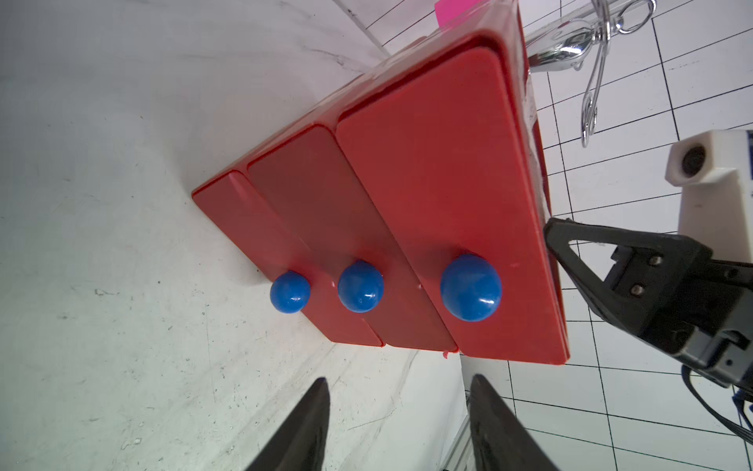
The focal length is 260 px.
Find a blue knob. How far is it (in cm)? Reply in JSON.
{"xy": [471, 283], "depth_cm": 12.5}
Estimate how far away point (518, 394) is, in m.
0.573
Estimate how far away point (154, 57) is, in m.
0.189
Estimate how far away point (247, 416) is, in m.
0.209
